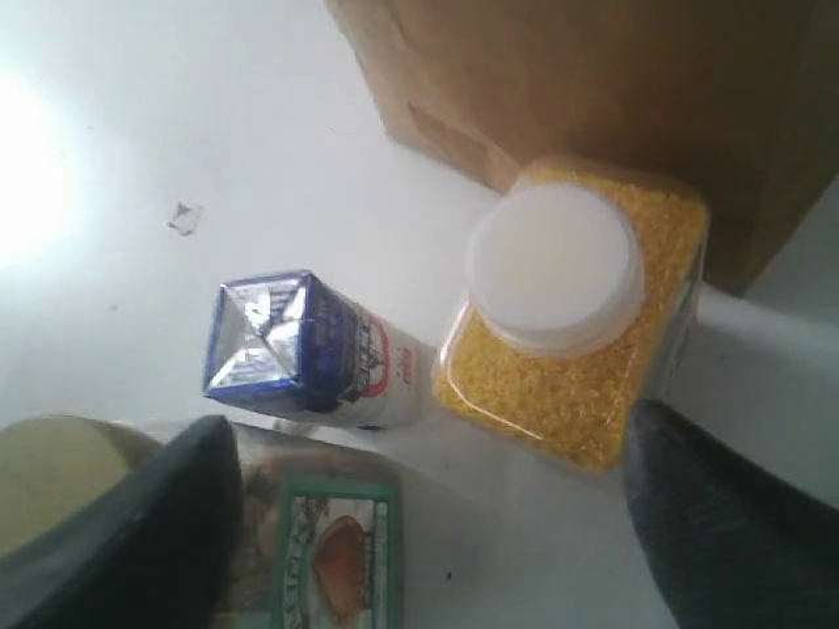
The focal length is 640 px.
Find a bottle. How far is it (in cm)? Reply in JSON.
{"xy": [574, 315], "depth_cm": 15.0}
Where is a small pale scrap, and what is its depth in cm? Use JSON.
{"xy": [188, 215], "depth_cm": 40.6}
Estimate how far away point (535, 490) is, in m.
0.278
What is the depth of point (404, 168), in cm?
36.4
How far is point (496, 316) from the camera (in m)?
0.156
